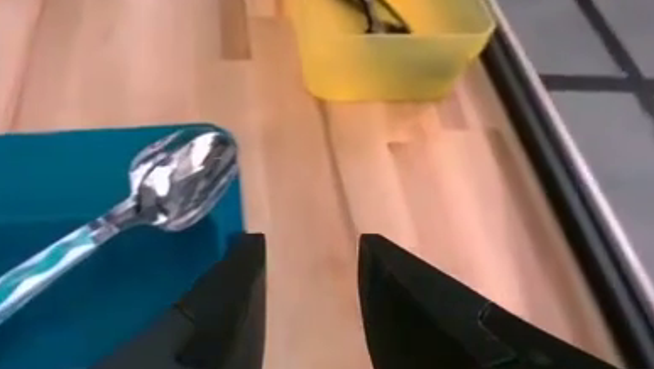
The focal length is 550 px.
The spot at column 426, row 303 — depth?
About 77 mm.
Need to know if the spot at column 29, row 253 is further from the camera than the spot at column 181, row 109.
no
Say the depth of the spot at column 605, row 83.
Close to 1814 mm.
i need the depth for the spot at column 612, row 100
Depth: 1765 mm.
At what distance from the camera does the spot at column 582, row 12 appear?
Looks like 2048 mm.
